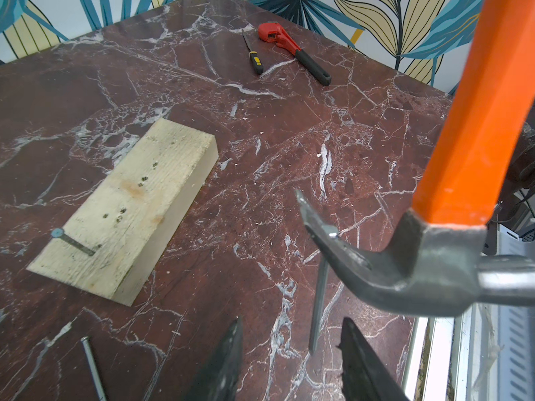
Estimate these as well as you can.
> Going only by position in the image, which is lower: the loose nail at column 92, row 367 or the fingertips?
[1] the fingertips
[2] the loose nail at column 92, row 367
2
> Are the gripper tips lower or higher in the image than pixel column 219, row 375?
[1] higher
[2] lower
1
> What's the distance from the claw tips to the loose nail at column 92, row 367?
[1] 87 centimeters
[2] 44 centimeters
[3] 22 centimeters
3
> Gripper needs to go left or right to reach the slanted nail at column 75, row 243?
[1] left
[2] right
1
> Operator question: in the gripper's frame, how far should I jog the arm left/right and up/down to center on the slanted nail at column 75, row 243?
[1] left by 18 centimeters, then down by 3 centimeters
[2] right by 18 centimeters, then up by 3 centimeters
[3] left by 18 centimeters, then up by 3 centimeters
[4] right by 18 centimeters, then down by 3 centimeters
1
